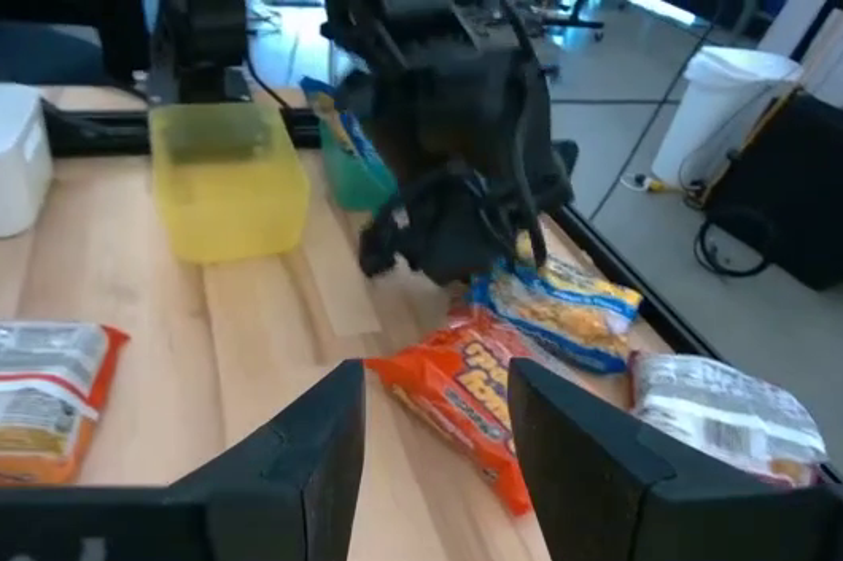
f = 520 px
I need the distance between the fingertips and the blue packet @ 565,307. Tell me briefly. Roughly 35 centimeters.
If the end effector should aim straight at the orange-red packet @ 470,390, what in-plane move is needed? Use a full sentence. Move 4 centimeters right and 13 centimeters down to align with the orange-red packet @ 470,390.
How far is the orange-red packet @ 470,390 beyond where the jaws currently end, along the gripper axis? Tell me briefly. 20 centimeters more.
